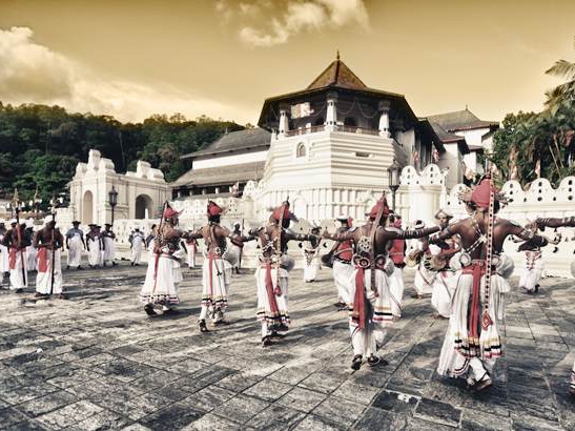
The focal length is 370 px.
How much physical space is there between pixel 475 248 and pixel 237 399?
2895mm

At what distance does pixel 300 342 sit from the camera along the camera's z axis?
568cm

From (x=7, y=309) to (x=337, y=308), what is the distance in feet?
23.1

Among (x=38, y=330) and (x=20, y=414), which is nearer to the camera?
(x=20, y=414)

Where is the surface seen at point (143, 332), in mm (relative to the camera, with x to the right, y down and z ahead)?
(-2352, 1931, 6403)

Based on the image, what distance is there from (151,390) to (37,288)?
748cm

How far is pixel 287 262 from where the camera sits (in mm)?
5924

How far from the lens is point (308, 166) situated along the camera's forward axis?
28151 millimetres

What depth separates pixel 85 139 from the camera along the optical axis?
2759 inches

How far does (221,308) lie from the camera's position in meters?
6.69

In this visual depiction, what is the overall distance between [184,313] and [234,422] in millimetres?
4903

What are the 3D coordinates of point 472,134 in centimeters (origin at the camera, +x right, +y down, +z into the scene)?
(2497, -1100, 4847)

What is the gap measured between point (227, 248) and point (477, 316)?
15.1ft

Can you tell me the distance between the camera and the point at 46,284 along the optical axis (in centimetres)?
979

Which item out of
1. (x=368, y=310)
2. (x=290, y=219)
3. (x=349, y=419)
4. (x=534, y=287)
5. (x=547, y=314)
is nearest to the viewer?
(x=349, y=419)

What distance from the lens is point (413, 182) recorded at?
21217 millimetres

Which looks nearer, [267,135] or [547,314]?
[547,314]

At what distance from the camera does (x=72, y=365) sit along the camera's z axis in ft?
16.1

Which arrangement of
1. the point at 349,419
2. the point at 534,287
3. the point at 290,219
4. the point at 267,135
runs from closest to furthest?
the point at 349,419 < the point at 290,219 < the point at 534,287 < the point at 267,135

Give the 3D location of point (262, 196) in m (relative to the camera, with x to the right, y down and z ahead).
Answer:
(-1.96, -1.58, 30.46)

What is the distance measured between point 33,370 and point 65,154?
73174 mm

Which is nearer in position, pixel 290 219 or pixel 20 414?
pixel 20 414

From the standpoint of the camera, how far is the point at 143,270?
16.9 m
